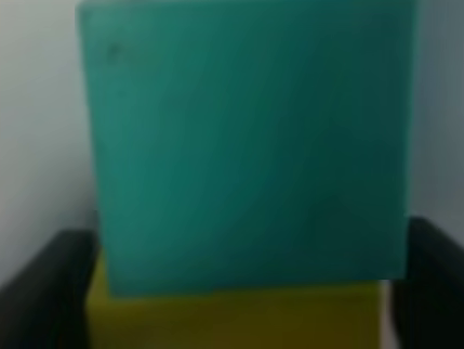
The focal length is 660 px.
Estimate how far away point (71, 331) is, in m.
0.101
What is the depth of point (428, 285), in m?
0.099
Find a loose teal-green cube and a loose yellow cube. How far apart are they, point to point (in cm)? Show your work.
Loose teal-green cube: at (246, 142), depth: about 9.0 cm
Loose yellow cube: at (234, 323), depth: about 9.8 cm
Offset across the image: about 2.7 cm
Depth offset = 9.8 - 9.0 = 0.8 cm
Distance = sqrt(offset across the image^2 + depth offset^2) = sqrt(2.7^2 + 0.8^2) = 2.8 cm
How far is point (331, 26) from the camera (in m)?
0.085
